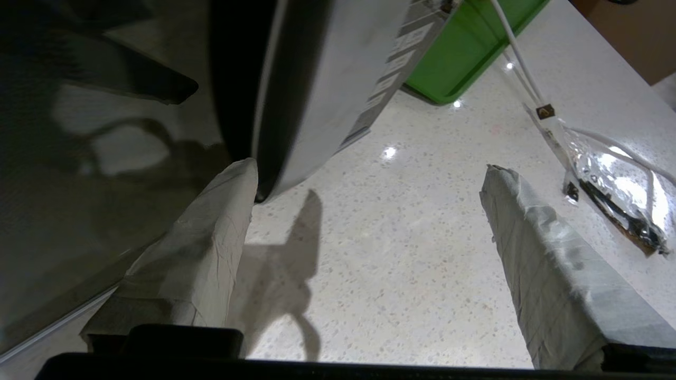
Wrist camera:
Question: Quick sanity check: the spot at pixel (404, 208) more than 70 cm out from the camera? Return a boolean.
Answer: False

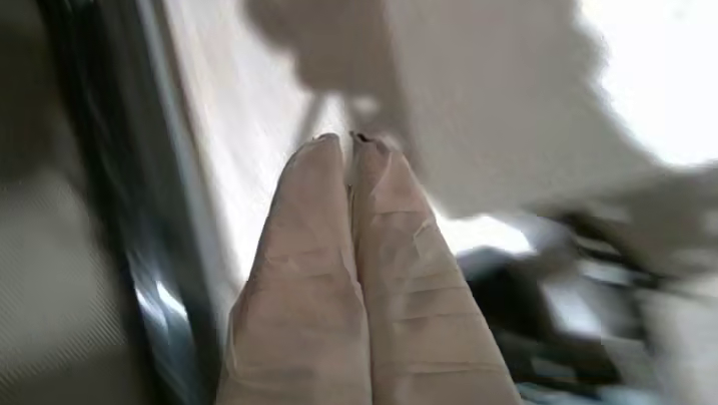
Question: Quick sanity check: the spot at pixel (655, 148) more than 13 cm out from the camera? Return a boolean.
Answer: True

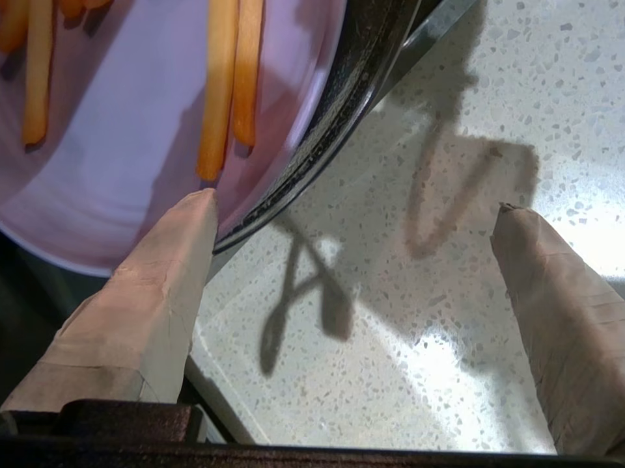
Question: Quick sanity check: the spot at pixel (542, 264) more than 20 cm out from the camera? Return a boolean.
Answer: False

